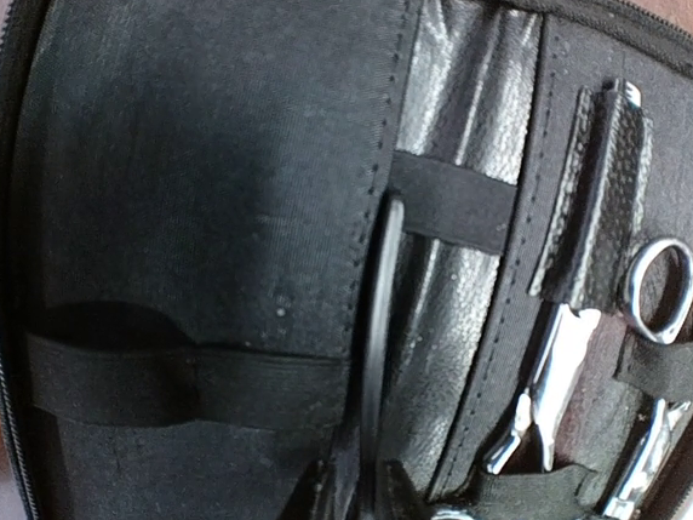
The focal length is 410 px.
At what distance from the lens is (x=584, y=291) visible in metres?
0.085

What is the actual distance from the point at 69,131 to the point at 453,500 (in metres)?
0.133

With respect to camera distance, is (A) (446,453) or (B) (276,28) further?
(A) (446,453)

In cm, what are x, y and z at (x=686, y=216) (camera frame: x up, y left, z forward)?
(1.2, -9.3, 8.5)

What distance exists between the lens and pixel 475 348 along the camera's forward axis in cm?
9.6

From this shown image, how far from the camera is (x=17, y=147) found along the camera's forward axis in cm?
6.2

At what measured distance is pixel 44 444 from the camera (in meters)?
0.074

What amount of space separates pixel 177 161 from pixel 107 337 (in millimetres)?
39

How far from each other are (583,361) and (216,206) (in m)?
0.096

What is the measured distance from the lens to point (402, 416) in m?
0.098

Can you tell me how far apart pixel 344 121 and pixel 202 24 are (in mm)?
37

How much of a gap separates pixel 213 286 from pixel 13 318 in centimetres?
4.7

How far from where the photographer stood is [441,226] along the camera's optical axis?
9.1cm

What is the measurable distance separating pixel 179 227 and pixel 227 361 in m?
0.031

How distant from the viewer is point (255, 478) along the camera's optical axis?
0.095 metres

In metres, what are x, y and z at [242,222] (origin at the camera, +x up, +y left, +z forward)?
(0.008, 0.021, 0.081)

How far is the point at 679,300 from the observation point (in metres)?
0.084

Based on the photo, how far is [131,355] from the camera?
0.073 meters

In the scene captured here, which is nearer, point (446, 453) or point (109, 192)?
point (109, 192)

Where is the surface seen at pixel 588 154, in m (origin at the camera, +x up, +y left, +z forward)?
(0.025, -0.058, 0.084)
